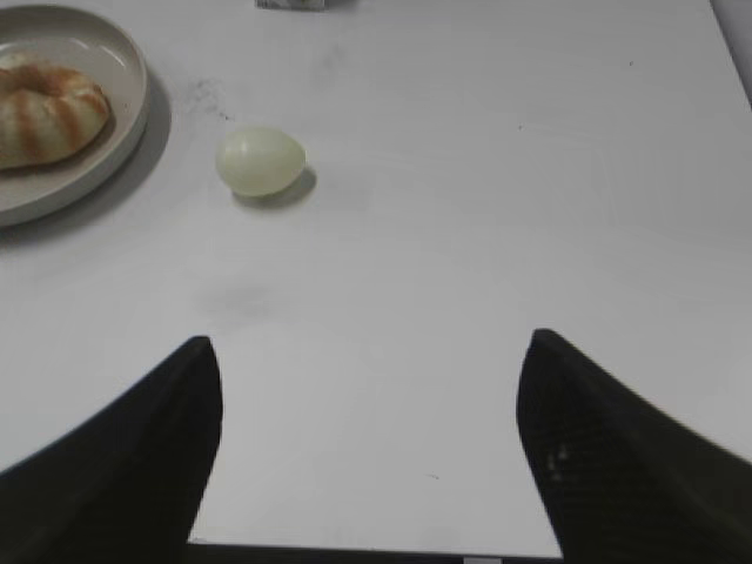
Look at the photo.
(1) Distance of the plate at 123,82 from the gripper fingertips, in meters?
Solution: roughly 0.430 m
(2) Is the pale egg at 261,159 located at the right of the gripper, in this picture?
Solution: no
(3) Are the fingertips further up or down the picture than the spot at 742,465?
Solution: The fingertips are further up in the picture.
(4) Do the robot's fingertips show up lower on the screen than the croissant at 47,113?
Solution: Yes.
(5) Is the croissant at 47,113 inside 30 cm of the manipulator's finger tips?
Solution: no
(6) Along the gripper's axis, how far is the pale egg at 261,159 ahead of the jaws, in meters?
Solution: 0.273 m along the approach axis.
